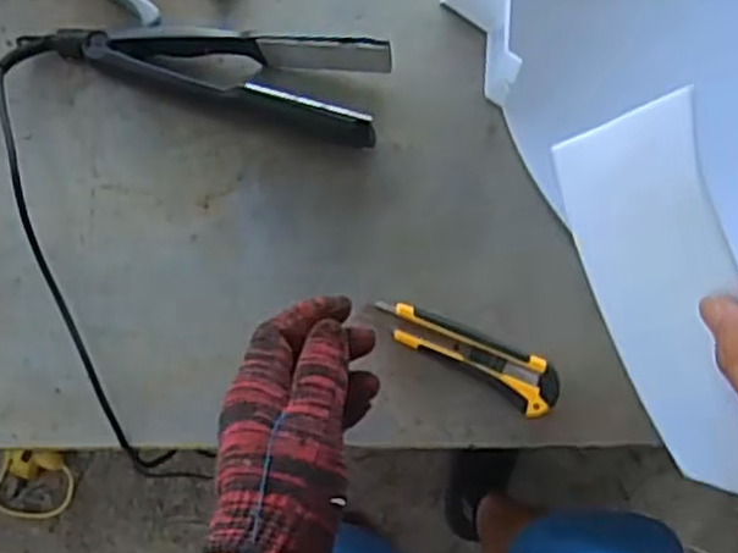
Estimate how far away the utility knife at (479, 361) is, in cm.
65.7
